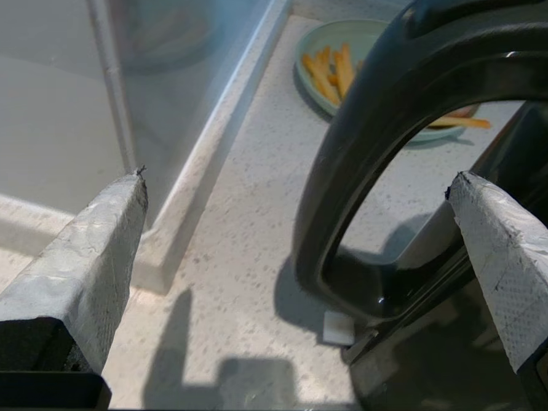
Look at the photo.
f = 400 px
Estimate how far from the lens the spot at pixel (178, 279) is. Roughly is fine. 27 centimeters
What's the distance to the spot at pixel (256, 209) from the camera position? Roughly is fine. 32 centimeters
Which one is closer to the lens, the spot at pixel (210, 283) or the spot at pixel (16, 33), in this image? the spot at pixel (16, 33)
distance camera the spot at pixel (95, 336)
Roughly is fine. 9 centimeters
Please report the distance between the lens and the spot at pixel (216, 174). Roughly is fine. 33 centimeters
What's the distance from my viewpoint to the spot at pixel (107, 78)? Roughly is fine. 16 centimeters
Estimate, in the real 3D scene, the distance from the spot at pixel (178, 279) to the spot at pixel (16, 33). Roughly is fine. 17 centimeters
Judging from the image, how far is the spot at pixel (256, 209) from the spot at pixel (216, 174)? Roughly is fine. 4 centimeters
